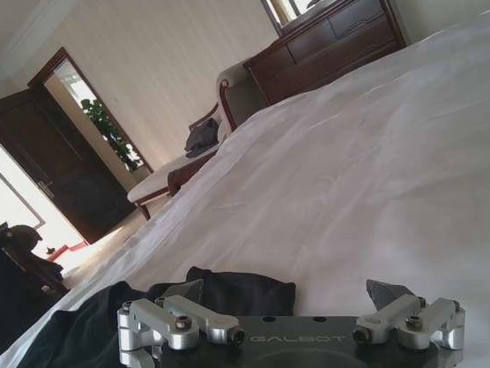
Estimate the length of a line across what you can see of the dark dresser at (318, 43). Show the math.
Actual size ≈ 113.5 cm
Opposite edges: (252, 76), (391, 9)
Apparent size = √((391 − 252)² + (76 − 9)²) = 154 px
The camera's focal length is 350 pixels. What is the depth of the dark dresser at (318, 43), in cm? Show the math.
Distance = focal length × actual size ÷ apparent size = 350 × 113.5 ÷ 154 = 258.0 cm
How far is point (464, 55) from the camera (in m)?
0.605
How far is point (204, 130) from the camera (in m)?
3.290
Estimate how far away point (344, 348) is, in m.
0.121
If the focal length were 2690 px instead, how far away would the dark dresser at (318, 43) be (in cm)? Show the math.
Distance = focal length × actual size ÷ apparent size = 2690 × 113.5 ÷ 154 = 1982.6 cm
